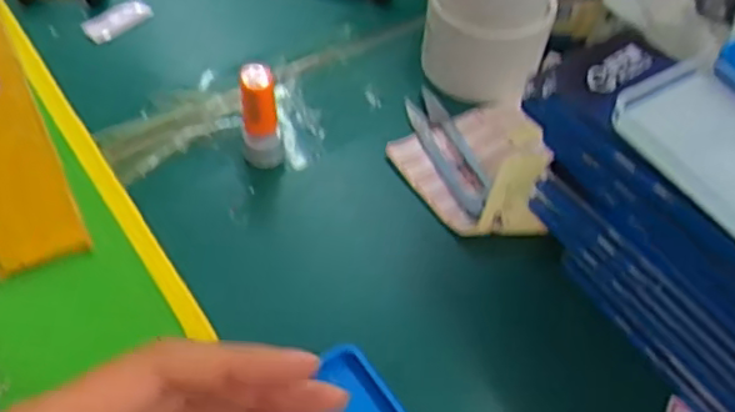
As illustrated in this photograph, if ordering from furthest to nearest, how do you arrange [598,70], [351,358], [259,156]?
[259,156]
[351,358]
[598,70]

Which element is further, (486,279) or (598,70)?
(486,279)

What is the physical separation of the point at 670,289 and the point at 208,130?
266 millimetres

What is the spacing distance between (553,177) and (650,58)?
7.3cm

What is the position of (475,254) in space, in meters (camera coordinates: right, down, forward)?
(0.057, 0.025, 0.376)

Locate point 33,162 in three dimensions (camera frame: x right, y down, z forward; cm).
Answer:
(-17.0, -2.2, 36.3)

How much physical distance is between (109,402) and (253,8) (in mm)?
357

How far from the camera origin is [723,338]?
28.9 centimetres

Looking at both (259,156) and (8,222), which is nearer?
(8,222)

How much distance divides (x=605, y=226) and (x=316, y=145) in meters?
0.177

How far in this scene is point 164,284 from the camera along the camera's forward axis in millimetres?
340

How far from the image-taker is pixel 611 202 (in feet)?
1.023

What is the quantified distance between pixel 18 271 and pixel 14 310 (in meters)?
0.019

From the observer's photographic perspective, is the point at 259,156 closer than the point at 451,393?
No

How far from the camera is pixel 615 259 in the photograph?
1.060 feet

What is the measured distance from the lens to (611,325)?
1.147ft

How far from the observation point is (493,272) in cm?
37.2

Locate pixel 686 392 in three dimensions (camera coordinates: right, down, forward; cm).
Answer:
(14.3, 8.4, 32.1)

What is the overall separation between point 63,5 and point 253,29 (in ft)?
0.432

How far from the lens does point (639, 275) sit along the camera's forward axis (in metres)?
0.315

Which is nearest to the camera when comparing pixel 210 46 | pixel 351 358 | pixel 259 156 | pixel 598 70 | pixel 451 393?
pixel 598 70

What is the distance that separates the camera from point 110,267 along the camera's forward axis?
335mm

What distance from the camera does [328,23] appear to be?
0.492 metres
